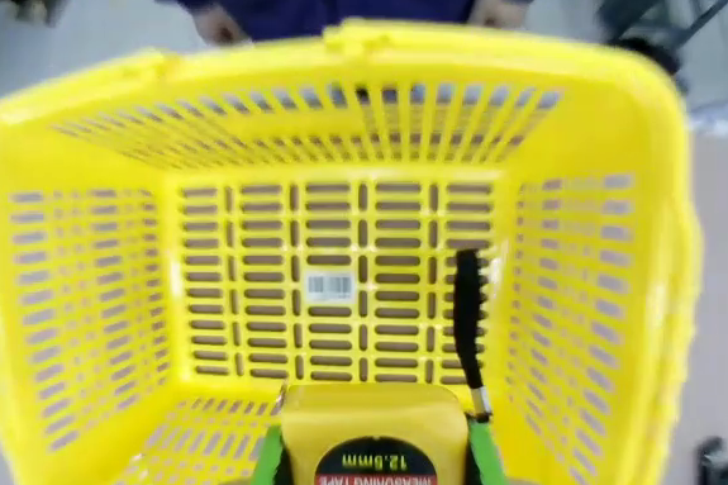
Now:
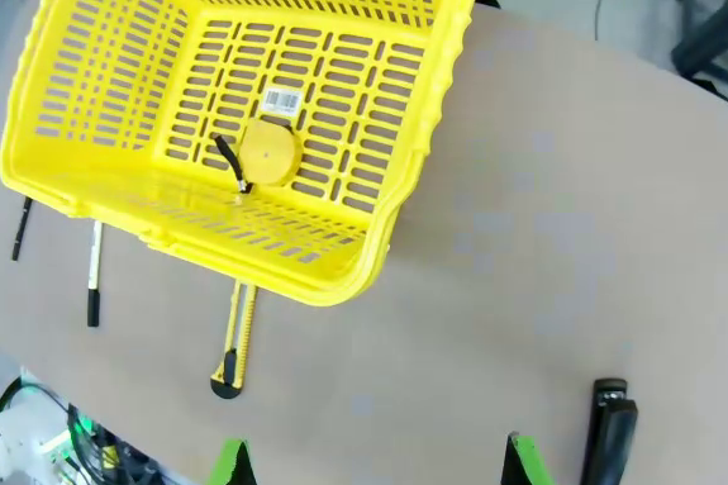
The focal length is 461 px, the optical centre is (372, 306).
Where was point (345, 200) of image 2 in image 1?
[443, 379]
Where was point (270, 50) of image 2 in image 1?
[288, 221]
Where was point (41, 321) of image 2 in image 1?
out of view
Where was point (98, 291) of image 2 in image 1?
out of view
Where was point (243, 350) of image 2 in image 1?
out of view
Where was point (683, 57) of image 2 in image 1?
[613, 14]
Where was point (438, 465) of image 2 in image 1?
out of view
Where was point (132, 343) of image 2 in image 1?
out of view
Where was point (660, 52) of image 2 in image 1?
[587, 16]
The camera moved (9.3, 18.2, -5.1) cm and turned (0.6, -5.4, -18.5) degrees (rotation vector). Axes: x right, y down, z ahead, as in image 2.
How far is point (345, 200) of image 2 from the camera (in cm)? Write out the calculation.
Match in image 1: (443, 379)
Lens distortion: small
Corrected for the turn = (443, 379) rotated by (-0.6, 5.4, 18.5) degrees = (459, 411)
Disparity in y = 411 - 200 = 211 px
Pixels from centre = 411 - 306 = 105 px
Depth = (focal length * move down - pixels from centre * move ahead) / disparity = (461 * 18.2 - 105 * (-5.1)) / 211 = (8390.2 - (-535.5)) / 211 = 8925.7 / 211 = 42.3 cm
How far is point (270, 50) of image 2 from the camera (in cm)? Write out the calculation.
Match in image 1: (288, 221)
Lens distortion: too large to triangulate
Estimated depth ~ 40.4 cm
